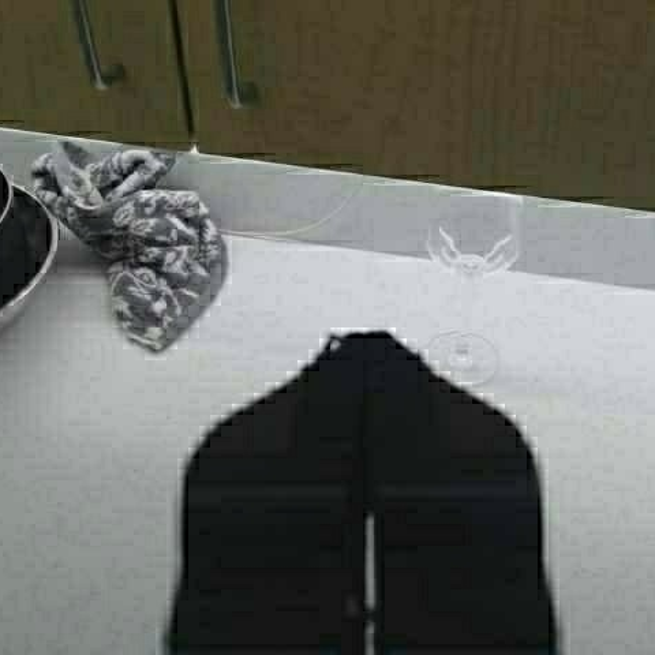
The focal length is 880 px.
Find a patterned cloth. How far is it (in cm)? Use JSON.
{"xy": [161, 242], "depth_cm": 82.8}
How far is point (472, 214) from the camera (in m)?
0.83
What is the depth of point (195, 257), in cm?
83.2
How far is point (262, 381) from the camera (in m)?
0.76
